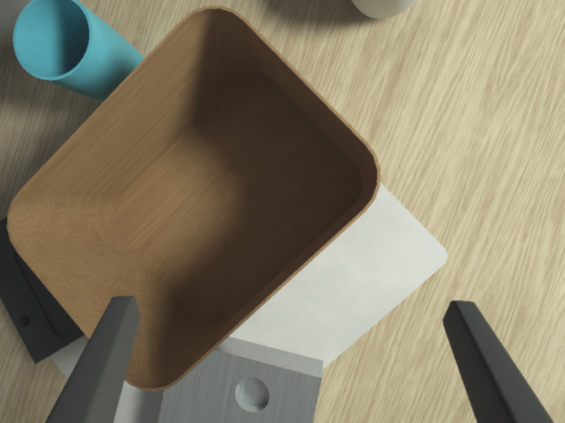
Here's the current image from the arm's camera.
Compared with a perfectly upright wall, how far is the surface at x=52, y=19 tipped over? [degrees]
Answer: 0 deg.
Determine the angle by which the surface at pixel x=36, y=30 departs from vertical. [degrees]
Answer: 0 deg.
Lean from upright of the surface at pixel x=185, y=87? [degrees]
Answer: 0 deg.
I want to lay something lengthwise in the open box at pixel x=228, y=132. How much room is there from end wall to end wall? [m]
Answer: 0.181 m.
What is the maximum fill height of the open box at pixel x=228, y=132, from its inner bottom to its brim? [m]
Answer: 0.118 m.
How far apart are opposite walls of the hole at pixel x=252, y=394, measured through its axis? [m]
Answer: 0.026 m.
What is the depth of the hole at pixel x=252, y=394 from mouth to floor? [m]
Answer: 0.009 m.
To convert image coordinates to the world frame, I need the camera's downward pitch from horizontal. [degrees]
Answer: 83 deg.
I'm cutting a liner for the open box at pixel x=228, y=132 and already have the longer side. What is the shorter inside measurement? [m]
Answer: 0.138 m.
